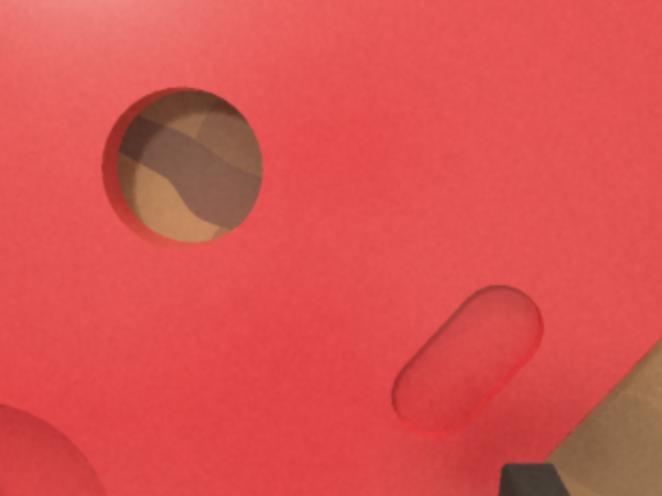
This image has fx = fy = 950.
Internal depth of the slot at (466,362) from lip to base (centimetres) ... 0.4 cm
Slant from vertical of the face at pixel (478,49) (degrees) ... 90°
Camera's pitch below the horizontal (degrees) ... 83°
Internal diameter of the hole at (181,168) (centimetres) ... 2.6 cm
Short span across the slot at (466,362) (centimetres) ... 1.4 cm
